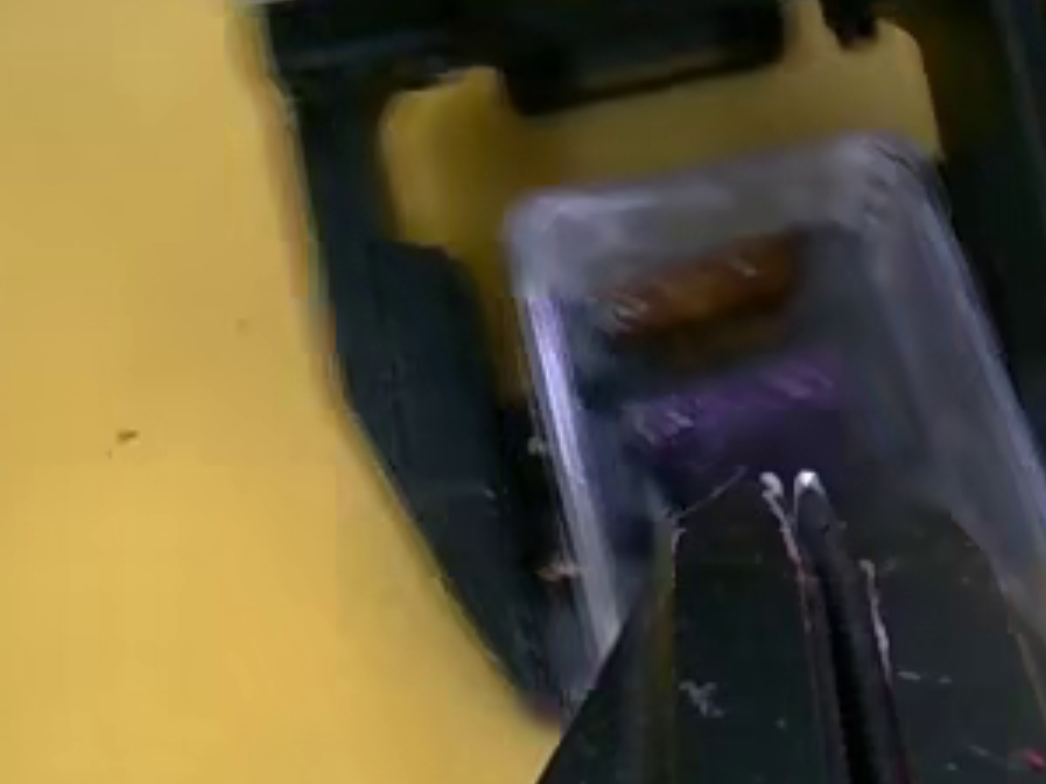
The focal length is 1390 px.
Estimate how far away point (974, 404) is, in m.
0.139
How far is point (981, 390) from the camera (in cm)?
13.8
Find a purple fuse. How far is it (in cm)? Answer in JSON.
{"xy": [767, 418], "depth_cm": 14.4}
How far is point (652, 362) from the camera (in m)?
0.148
